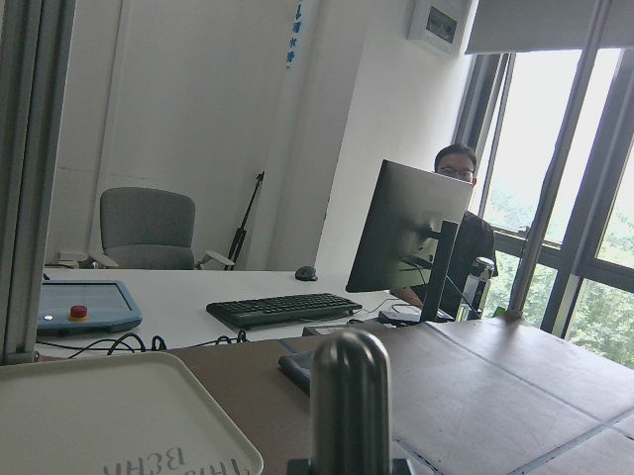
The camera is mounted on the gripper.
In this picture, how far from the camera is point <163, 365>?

Looks like 0.625 m.

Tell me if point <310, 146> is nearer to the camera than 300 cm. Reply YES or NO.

YES

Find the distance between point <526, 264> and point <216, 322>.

About 0.836 m.

